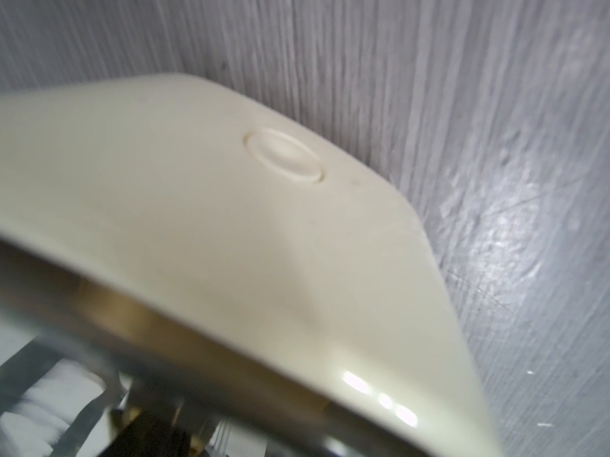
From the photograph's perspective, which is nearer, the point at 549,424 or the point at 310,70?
the point at 310,70

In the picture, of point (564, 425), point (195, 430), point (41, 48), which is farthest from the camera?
point (564, 425)

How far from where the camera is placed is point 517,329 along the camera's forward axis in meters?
0.11

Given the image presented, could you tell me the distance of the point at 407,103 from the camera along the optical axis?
0.238 feet

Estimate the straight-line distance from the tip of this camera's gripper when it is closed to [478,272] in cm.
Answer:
7.5

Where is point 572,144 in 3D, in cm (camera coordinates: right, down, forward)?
(7.1, -2.1, 7.1)

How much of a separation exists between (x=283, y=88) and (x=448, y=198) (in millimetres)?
61

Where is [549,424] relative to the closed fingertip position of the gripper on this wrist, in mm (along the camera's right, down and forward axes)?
(127, 41, 39)

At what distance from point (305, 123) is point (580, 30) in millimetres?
65

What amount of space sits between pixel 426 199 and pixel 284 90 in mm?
55

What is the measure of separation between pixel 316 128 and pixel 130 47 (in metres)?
0.06

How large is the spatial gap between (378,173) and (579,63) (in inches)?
1.95

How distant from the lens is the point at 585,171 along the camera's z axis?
74mm

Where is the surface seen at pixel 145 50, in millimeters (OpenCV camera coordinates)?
(-49, -51, 77)

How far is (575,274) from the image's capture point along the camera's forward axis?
3.54 inches

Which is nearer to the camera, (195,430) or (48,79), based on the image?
(195,430)

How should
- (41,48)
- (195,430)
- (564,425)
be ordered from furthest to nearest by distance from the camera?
(564,425)
(41,48)
(195,430)

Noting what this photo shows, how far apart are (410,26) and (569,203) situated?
67 mm

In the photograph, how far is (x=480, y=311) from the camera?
0.344 ft

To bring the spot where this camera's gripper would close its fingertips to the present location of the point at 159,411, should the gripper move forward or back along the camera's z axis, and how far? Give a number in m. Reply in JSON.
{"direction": "back", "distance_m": 0.039}

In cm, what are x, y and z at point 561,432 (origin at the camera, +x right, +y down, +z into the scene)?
(13.1, 9.8, 13.6)

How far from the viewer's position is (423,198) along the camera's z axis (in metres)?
0.09

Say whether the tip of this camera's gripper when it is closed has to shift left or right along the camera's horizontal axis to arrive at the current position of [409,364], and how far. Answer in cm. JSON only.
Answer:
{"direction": "right", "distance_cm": 2.5}

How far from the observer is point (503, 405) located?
0.13 meters

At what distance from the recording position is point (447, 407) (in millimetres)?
41

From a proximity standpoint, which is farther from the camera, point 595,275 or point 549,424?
point 549,424

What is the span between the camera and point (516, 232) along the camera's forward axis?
0.282ft
